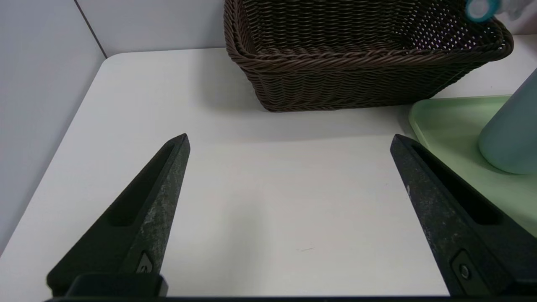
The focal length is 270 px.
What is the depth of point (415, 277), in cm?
22.9
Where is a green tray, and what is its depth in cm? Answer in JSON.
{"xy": [448, 120], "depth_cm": 33.0}
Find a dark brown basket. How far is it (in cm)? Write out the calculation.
Location: (394, 68)
Edges: (229, 55), (507, 55)
Size in pixels = 507 − 229 = 278 px
Physical size ≈ 27.1 cm
Distance = focal length × physical size ÷ size in pixels = 270 × 27.1 ÷ 278 = 26.3 cm
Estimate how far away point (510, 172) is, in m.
0.282
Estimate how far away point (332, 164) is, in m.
0.299
